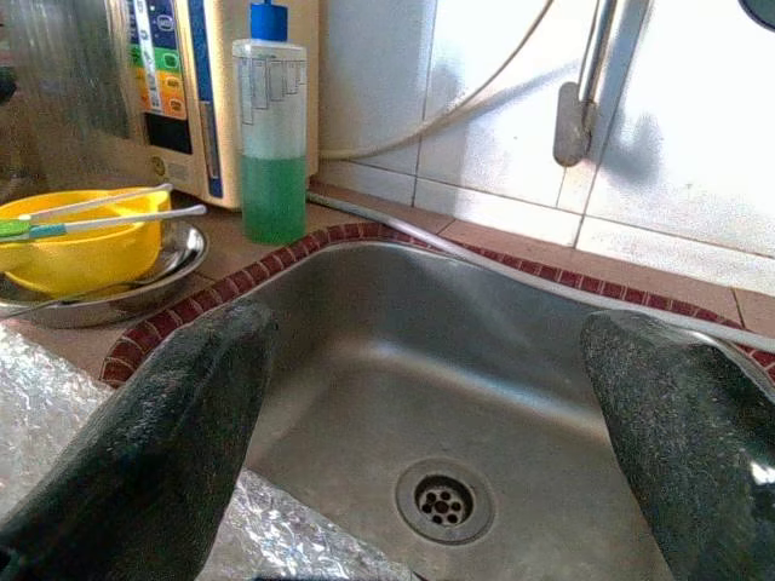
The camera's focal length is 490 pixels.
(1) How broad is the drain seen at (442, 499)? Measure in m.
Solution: My estimate is 0.085 m.
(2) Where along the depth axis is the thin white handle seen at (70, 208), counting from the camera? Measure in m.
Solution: It's about 0.349 m away.
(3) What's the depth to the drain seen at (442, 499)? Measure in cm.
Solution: 43.4 cm.
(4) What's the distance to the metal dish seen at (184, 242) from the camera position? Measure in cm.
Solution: The metal dish seen at (184, 242) sits about 38.8 cm away.
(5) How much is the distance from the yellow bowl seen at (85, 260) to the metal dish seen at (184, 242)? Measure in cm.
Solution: Approximately 8.3 cm.
